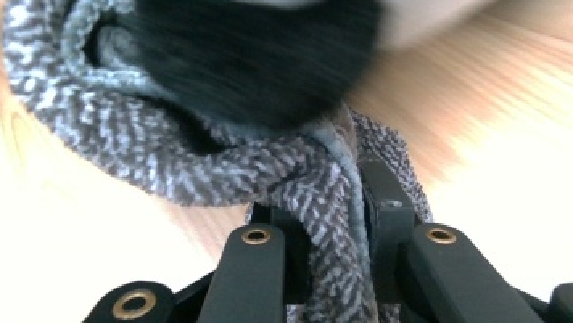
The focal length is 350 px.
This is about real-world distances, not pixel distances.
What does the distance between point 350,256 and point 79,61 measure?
2.89 inches

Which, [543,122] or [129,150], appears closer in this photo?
[129,150]

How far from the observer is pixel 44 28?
7.7cm

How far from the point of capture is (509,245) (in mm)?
112

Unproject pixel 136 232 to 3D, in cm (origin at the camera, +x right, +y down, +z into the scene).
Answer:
(-6.7, 3.2, 15.8)

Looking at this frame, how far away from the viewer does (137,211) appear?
0.531 ft

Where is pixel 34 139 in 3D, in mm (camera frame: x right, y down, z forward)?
(-141, -13, 200)

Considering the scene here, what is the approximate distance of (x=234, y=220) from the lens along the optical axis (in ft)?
0.478

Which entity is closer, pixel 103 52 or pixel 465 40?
pixel 103 52

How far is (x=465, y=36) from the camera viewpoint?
141 mm

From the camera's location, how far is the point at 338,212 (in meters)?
0.074

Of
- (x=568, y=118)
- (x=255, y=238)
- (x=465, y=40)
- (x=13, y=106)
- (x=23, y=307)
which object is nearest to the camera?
(x=255, y=238)

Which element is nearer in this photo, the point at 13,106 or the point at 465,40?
the point at 465,40

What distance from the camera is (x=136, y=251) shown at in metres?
0.155

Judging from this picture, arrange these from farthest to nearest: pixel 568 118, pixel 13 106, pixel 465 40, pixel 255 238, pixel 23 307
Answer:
pixel 13 106, pixel 23 307, pixel 465 40, pixel 568 118, pixel 255 238

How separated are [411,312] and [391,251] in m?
0.013

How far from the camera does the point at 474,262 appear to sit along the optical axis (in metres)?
0.062

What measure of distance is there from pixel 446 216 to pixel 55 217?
0.179 metres

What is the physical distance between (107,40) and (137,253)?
0.101 m

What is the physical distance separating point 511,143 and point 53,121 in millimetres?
138

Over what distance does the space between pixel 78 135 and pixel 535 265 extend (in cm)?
13.3

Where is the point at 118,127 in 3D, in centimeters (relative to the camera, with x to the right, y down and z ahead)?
(-3.6, -0.7, 7.6)

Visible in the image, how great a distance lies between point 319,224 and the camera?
0.074m
